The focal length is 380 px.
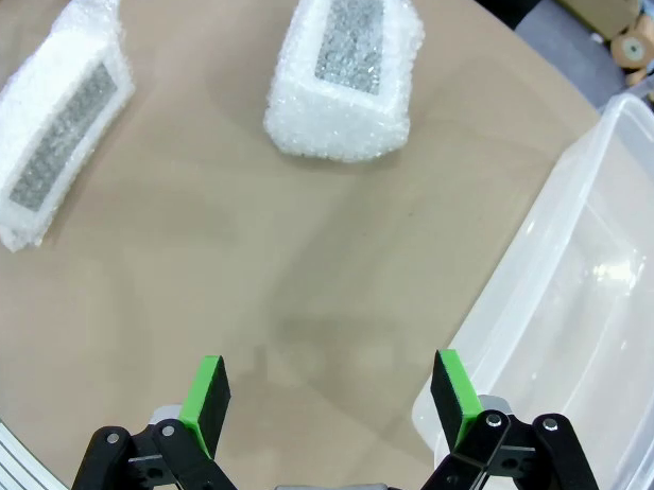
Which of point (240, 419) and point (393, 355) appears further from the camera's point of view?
point (393, 355)

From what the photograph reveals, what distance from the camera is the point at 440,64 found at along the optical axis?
12.44 inches

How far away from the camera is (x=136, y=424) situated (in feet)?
0.751

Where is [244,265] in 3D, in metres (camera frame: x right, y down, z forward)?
(-0.056, 0.014, 0.260)

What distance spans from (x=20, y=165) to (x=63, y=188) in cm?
5.5

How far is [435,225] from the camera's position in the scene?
0.287 m

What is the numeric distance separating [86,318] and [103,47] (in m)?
0.185

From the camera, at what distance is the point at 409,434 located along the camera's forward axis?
258 mm

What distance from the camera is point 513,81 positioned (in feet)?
1.078

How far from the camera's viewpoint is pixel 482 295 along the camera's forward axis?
0.280 m

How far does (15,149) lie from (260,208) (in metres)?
0.172

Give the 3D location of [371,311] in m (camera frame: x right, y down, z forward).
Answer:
(0.031, 0.047, 0.269)

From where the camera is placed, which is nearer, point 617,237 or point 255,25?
point 255,25

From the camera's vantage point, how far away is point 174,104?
271mm

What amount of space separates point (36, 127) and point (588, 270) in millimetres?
448

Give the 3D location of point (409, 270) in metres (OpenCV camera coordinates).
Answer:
(0.060, 0.019, 0.278)

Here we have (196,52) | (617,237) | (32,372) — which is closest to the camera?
(32,372)

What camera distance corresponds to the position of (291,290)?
0.861ft

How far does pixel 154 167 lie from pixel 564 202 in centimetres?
28.8

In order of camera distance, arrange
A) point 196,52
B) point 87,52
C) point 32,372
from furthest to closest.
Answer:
point 196,52
point 32,372
point 87,52

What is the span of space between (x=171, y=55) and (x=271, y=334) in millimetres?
237

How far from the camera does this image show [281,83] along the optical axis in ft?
0.701

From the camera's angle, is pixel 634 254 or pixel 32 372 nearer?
pixel 32 372
